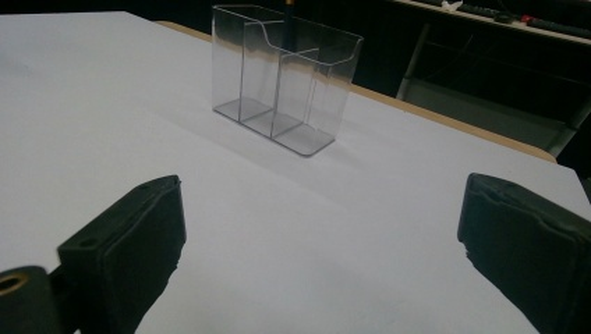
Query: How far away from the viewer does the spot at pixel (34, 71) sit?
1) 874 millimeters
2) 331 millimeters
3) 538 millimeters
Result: 2) 331 millimeters
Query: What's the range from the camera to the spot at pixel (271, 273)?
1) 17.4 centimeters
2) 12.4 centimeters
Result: 1) 17.4 centimeters
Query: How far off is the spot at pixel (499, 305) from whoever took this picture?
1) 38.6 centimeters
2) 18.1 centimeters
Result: 2) 18.1 centimeters
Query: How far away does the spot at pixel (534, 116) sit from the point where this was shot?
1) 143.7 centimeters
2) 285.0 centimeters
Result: 1) 143.7 centimeters
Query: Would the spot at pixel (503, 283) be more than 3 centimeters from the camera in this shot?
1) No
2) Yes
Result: 2) Yes
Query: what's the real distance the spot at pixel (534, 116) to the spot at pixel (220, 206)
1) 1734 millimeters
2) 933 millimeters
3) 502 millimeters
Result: 1) 1734 millimeters
